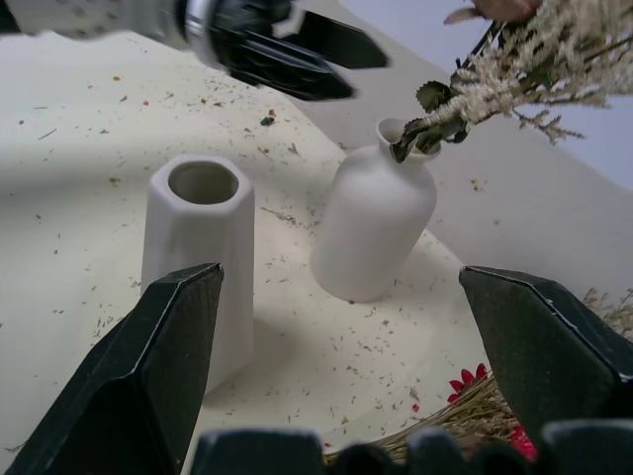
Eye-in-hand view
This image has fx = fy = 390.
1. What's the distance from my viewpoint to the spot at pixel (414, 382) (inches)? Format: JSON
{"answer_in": 11.3}
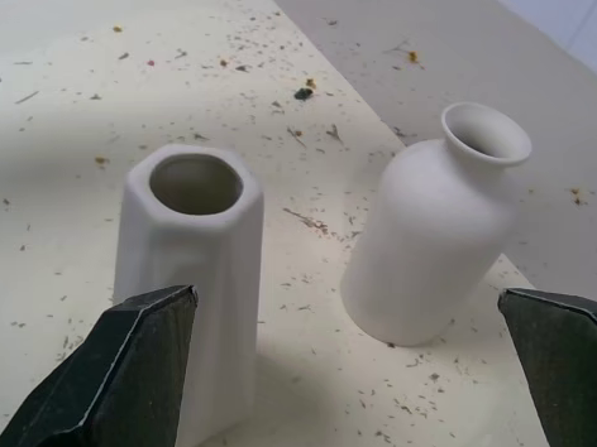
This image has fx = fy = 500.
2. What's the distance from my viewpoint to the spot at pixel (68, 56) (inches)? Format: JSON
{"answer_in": 17.5}
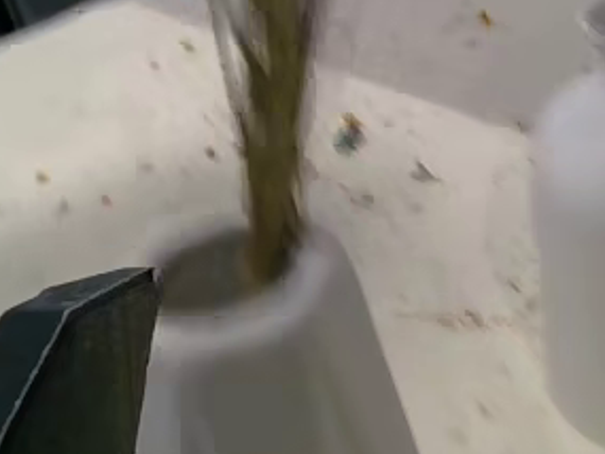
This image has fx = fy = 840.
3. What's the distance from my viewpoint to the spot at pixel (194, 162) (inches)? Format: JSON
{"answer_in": 19.5}
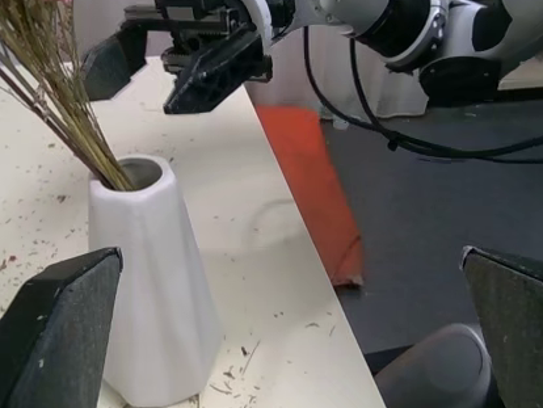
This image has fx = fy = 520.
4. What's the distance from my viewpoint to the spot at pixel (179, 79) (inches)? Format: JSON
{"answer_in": 10.5}
